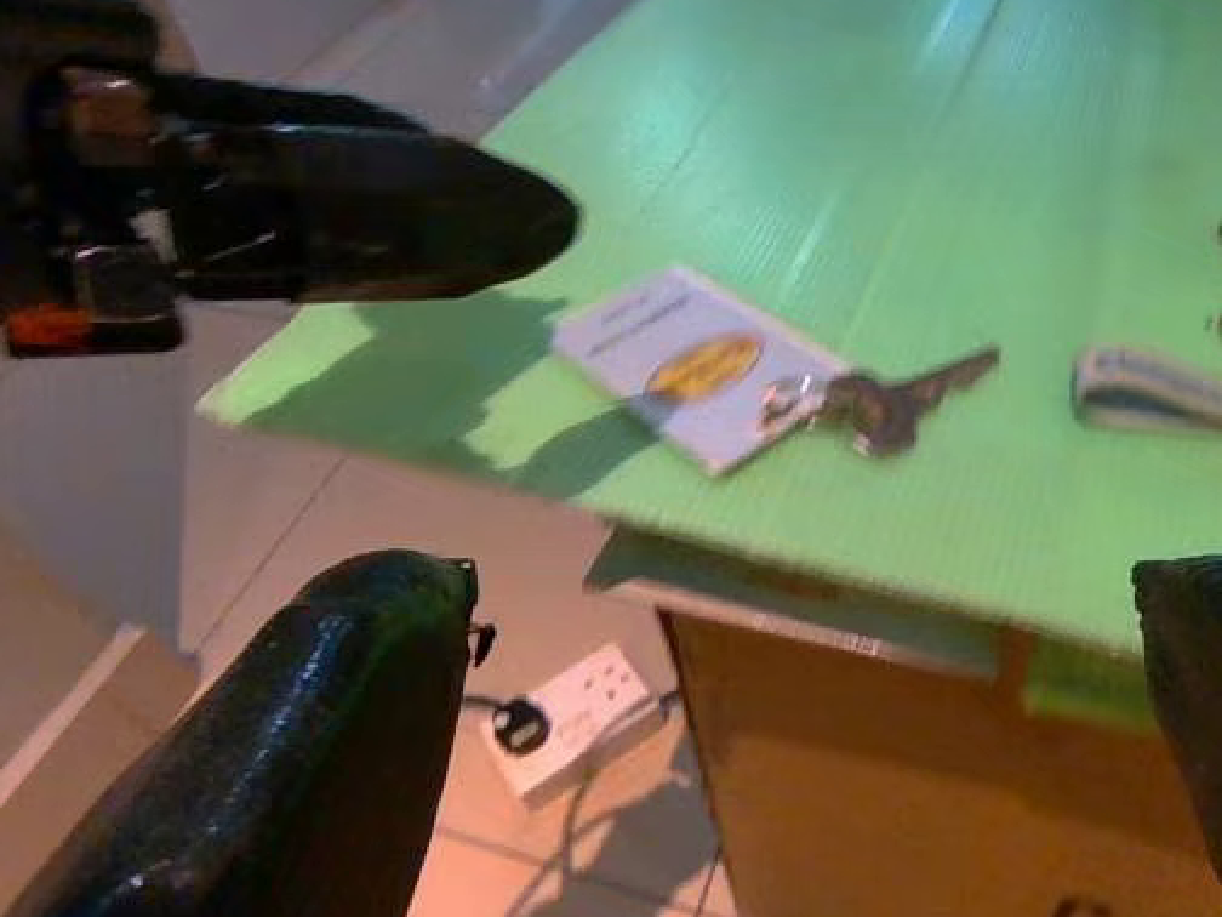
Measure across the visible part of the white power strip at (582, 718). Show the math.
Physical size ≈ 13.4 cm
Endpoints: (497, 767), (643, 684)
Apparent size = sqrt((643 - 497)^2 + (767 - 684)^2) = 168 px
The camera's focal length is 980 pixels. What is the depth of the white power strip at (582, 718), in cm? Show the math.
Depth = focal length * physical size / apparent size = 980 * 13.4 / 168 = 78.2 cm
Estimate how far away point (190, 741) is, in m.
0.06
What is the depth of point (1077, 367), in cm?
24.5
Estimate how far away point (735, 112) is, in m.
0.36
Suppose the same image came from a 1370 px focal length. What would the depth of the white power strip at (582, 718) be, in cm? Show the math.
Depth = focal length * physical size / apparent size = 1370 * 13.4 / 168 = 109.3 cm
